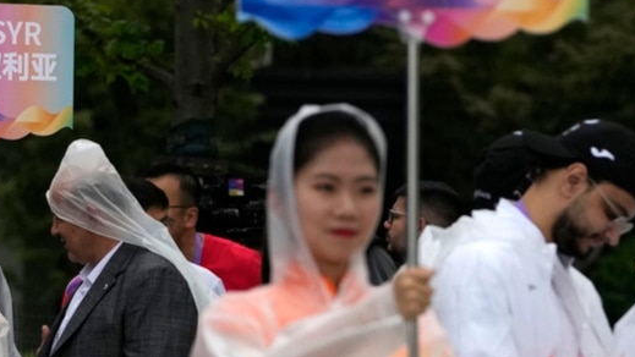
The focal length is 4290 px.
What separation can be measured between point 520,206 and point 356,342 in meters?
2.59

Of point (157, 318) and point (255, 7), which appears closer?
point (255, 7)

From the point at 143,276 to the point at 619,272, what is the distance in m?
21.9

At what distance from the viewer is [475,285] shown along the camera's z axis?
11432 mm

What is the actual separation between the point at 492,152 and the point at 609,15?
40052 mm

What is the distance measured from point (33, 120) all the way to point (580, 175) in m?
5.21

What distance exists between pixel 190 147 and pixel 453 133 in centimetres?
2828

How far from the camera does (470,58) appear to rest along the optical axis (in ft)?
176

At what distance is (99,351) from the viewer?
49.1 feet

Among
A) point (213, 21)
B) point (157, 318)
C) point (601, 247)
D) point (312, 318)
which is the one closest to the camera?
point (312, 318)

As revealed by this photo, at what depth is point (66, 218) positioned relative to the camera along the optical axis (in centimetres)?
1564

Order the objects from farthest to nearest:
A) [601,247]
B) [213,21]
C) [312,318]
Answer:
[213,21], [601,247], [312,318]

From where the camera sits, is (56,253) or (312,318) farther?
(56,253)

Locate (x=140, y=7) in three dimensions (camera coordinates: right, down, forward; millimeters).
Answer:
(-1925, -1852, 46494)

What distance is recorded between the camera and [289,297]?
32.0 feet

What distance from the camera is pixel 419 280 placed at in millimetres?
9303

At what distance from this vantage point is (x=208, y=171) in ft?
72.9

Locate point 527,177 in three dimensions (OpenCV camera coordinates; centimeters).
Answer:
(59, 0, 1194)

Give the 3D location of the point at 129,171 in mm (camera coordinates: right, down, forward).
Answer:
(-1998, -71, 45447)

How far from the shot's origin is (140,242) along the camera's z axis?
1545 centimetres

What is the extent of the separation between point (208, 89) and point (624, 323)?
48.0ft

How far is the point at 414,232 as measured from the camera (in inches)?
378

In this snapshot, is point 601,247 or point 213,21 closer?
point 601,247
